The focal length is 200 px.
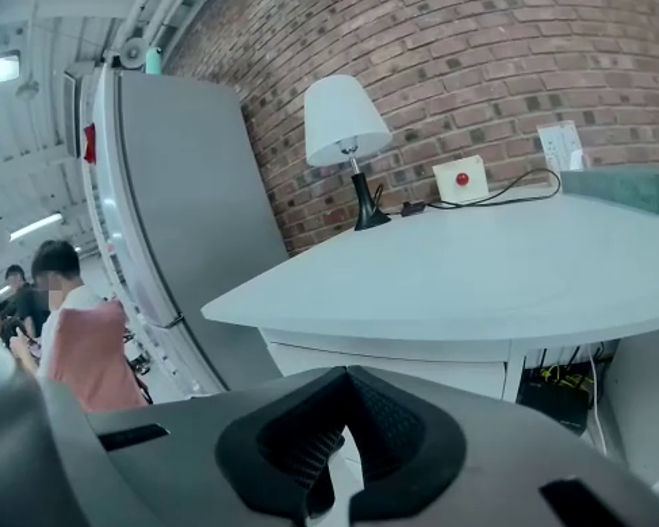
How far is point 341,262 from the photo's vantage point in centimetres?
23.1

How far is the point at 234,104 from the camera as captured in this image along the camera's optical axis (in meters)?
0.692

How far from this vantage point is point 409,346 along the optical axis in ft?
0.514

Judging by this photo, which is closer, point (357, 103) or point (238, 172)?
point (357, 103)

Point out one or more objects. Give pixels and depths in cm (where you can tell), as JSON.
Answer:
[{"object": "lampshade", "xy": [344, 118], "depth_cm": 35.5}, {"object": "wall", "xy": [463, 37]}]

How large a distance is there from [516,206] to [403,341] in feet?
0.827

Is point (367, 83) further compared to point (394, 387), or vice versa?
point (367, 83)

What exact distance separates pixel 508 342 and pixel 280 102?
96.0 cm

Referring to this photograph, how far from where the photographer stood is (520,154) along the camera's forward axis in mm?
379

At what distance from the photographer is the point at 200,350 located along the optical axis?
51.4 cm

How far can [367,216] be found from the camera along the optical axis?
0.459 metres

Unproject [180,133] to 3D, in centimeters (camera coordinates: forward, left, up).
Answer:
(51.8, 48.1, 40.9)

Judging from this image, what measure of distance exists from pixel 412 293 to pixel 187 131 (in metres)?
0.805

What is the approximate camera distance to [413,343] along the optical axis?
154 mm

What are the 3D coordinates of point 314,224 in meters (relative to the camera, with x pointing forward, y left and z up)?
(0.814, 0.061, 0.154)

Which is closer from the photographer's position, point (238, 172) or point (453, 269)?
point (453, 269)

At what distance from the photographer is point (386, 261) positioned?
180 mm

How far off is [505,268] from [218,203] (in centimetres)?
73.7
